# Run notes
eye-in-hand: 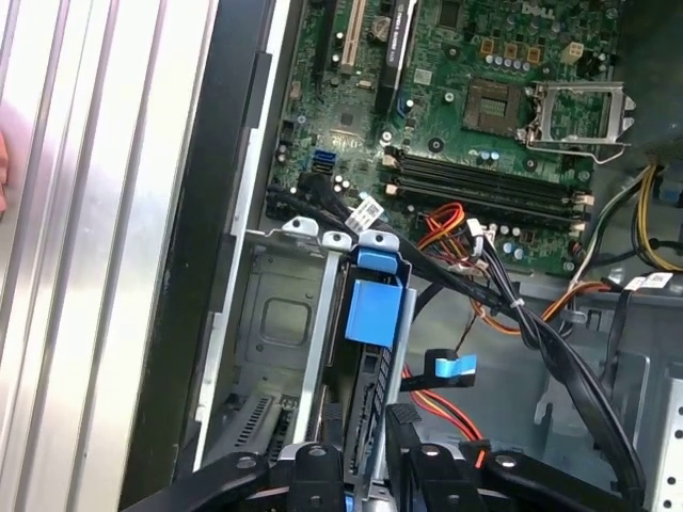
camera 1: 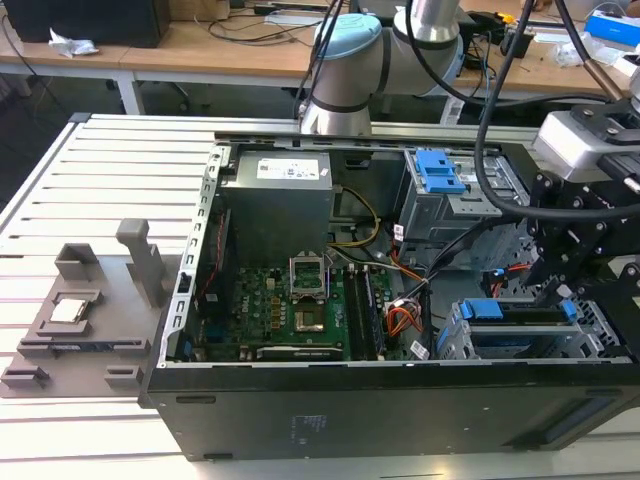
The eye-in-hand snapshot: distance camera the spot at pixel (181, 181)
~16.5 centimeters
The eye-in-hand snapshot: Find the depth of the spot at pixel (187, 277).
~16.5 centimeters
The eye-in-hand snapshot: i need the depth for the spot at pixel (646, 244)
~29.9 centimeters
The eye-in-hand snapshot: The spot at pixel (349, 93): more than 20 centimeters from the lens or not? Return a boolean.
true
